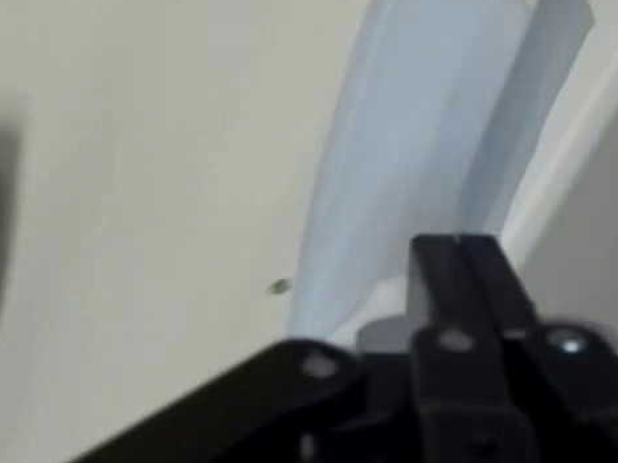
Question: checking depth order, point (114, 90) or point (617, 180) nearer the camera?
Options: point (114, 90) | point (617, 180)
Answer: point (114, 90)

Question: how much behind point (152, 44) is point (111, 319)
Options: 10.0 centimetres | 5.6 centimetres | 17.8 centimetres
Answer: 10.0 centimetres

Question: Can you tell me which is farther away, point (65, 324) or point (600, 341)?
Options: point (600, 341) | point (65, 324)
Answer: point (65, 324)

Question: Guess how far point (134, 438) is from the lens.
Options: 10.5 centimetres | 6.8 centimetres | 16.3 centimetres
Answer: 10.5 centimetres

